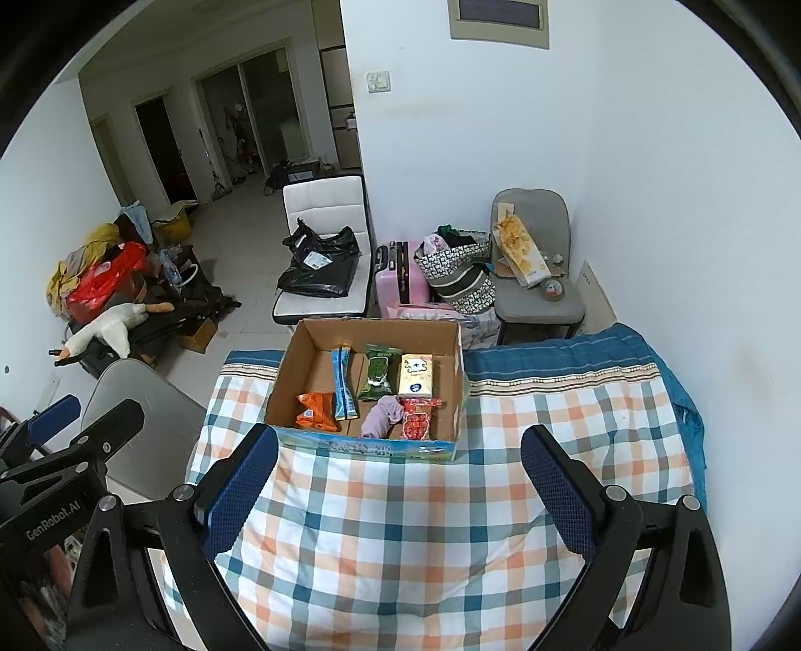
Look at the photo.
**Between the open cardboard box at (288,371) and the white tissue pack at (416,376), what's the distance?
1. 13 cm
2. 4 cm
3. 25 cm
4. 7 cm**
3

**farther from camera: the open cardboard box at (288,371) or the checked tablecloth at (401,526)?
1. the open cardboard box
2. the checked tablecloth**
1

**For the log: distance between the orange packet at (316,411) and the blue packet at (343,383)?
1. 8 cm
2. 6 cm
3. 4 cm
4. 3 cm**
1

**Can you estimate how far the green packet at (379,378) is from the red packet at (418,419)?
1. 4 cm
2. 6 cm
3. 11 cm**
3

